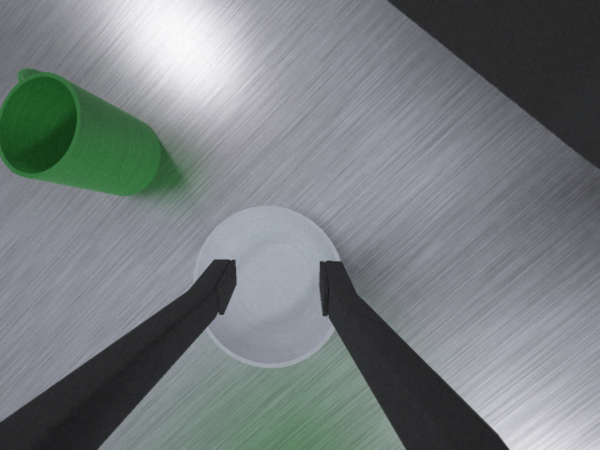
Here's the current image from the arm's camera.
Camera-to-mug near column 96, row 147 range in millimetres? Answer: Somewhere near 202 mm.
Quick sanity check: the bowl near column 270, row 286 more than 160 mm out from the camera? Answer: yes
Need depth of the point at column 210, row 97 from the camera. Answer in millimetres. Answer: Maybe 255 mm.
